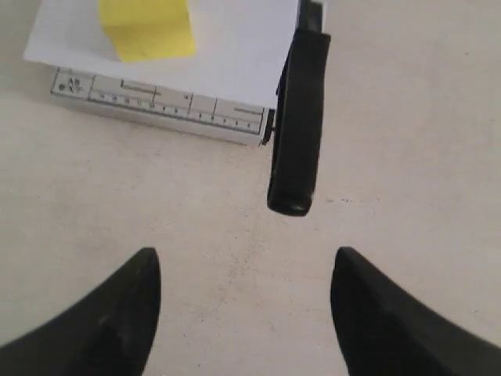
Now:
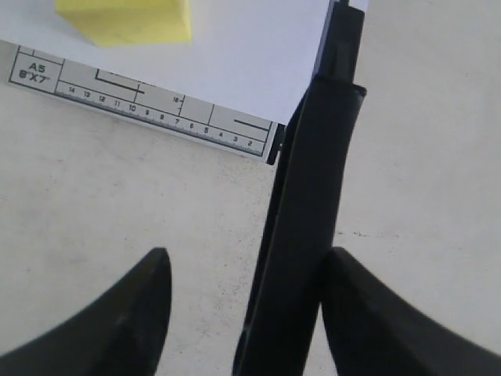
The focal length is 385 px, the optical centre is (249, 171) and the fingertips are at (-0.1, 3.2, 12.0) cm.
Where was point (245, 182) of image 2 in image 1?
[246, 167]
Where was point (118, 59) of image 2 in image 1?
[138, 70]
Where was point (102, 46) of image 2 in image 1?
[126, 62]
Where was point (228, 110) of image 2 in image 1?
[228, 101]
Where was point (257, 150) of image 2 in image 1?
[255, 130]
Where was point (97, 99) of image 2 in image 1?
[123, 101]
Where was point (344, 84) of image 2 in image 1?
[315, 34]
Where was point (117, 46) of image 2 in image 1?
[137, 61]
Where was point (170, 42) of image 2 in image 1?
[178, 55]
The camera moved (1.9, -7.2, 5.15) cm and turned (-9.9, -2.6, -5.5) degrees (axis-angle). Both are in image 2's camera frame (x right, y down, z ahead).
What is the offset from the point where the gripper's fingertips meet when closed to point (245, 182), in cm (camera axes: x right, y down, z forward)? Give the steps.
In image 1: (246, 167)
Lens distortion: small
Without the rotation = (246, 167) rotated by (9.9, 2.6, 5.5) degrees = (267, 100)
Shift in y = 100 - 182 = -82 px
Pixels from centre = 100 - 171 = -71 px
Depth = (focal length * move down - pixels from centre * move ahead) / shift = (385 * (-7.2) - (-71) * 5.15) / (-82) = (-2772 - (-365.65)) / (-82) = -2406.35 / (-82) = 29.3 cm
Right of the camera = (x - centre x) * depth / focal length = (245 - 249) * 29.3 / 385 = -0.3 cm
Down from the camera = (y - centre y) * depth / focal length = (182 - 171) * 29.3 / 385 = 0.8 cm
From the fingertips = (right, down, depth) - fingertips = (-0.3, 0.8, 29.3) - (-0.1, 3.2, 12.0) = (-0.2, -2.4, 17.3) cm
Would closing now pinch that exact spot? no
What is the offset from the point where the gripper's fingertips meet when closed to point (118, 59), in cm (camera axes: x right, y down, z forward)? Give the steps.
In image 1: (138, 70)
Lens distortion: small
Without the rotation = (138, 70) rotated by (9.9, 2.6, 5.5) degrees = (164, -14)
Shift in y = -14 - 59 = -73 px
Pixels from centre = -14 - 171 = -185 px
Depth = (focal length * move down - pixels from centre * move ahead) / shift = (385 * (-7.2) - (-185) * 5.15) / (-73) = (-2772 - (-952.75)) / (-73) = -1819.25 / (-73) = 24.9 cm
Right of the camera = (x - centre x) * depth / focal length = (118 - 249) * 24.9 / 385 = -8.5 cm
Down from the camera = (y - centre y) * depth / focal length = (59 - 171) * 24.9 / 385 = -7.2 cm
From the fingertips = (right, down, depth) - fingertips = (-8.5, -7.2, 24.9) - (-0.1, 3.2, 12.0) = (-8.4, -10.4, 12.9) cm
Would closing now pinch that exact spot? no
